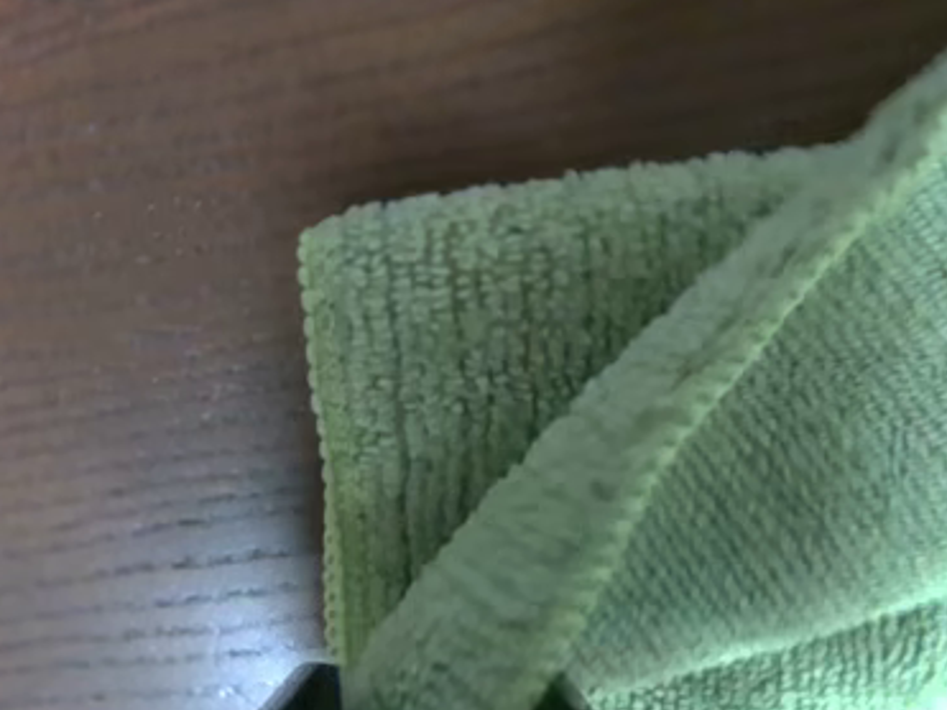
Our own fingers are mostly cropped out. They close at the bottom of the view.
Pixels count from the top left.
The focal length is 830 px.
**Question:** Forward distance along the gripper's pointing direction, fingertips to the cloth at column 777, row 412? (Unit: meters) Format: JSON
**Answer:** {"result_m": 0.018}

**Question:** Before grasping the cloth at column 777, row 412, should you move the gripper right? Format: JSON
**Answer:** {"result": true}

